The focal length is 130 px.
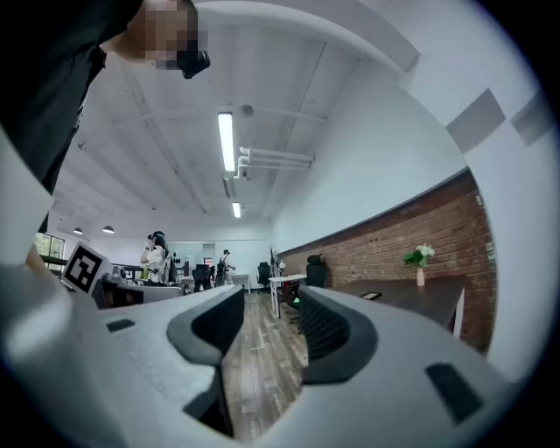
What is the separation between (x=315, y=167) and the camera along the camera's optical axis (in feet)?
7.164

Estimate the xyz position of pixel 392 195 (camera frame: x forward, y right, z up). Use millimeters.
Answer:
(927, 1030, 249)

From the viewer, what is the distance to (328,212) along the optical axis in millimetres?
1909

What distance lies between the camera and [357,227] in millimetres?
1520

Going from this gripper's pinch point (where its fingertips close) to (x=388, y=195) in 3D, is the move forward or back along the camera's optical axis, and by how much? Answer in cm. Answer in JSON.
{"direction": "forward", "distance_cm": 86.6}

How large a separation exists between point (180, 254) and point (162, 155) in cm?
373.1

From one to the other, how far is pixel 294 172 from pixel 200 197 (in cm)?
318.2

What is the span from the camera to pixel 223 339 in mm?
64

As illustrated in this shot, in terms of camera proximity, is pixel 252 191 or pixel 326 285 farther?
pixel 252 191

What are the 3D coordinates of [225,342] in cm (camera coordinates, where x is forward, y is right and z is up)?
(6.5, -3.1, -7.5)

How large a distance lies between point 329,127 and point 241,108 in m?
1.294

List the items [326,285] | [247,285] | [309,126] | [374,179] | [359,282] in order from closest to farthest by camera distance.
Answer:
[374,179] → [359,282] → [309,126] → [326,285] → [247,285]

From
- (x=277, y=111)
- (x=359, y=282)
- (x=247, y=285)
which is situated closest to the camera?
(x=359, y=282)

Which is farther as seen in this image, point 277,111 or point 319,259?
point 319,259

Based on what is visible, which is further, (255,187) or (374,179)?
(255,187)

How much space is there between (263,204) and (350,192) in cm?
346.5

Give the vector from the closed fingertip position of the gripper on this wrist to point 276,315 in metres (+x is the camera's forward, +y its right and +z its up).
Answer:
(2.278, 0.033, -1.806)

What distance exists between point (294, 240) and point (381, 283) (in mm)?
2363

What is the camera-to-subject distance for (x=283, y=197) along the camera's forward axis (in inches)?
164.04

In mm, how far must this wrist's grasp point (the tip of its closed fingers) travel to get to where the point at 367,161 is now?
1587

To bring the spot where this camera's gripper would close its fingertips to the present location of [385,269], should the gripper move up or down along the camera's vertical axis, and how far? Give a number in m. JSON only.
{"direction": "down", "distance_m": 0.416}

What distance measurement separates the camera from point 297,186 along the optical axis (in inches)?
119.56

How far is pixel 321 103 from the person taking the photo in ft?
4.791

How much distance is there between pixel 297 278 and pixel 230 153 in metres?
2.625

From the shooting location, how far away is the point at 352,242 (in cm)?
160.8

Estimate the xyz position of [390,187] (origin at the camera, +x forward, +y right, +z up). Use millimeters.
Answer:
(937, 1027, 322)

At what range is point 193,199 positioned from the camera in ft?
13.048
